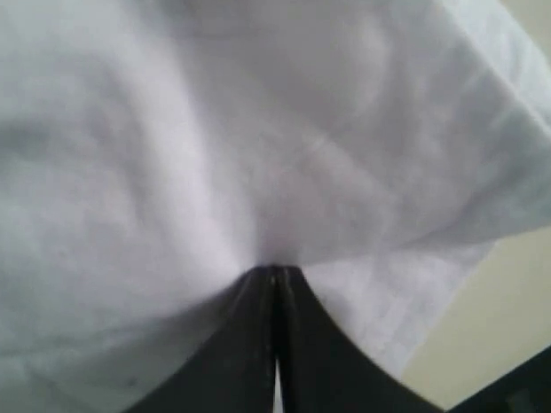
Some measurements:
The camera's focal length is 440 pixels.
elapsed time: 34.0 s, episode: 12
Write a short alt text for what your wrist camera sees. A dark gripper reaches into a pale, wrinkled cloth lying on a light surface.
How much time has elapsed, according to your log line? 34.0 s
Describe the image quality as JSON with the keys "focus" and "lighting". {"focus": "soft and blurry", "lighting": "soft, with gentle shadows in the folds"}
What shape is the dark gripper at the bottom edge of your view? It tapers upward to a narrow tip, roughly like a triangle.
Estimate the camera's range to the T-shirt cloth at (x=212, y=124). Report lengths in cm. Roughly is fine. Estimated at 10 cm.
